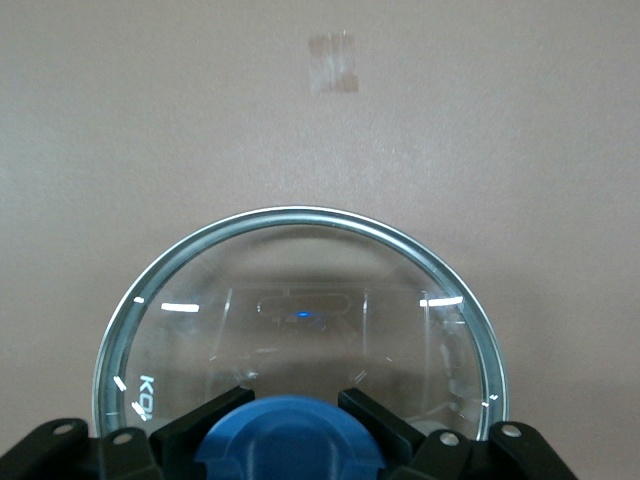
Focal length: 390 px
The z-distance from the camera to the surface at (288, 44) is 19.0 centimetres.
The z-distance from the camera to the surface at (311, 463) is 11.1 centimetres.
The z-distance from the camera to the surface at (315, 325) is 18.4 centimetres.
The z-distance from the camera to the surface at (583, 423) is 19.2 centimetres.
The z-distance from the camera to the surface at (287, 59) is 19.1 centimetres.
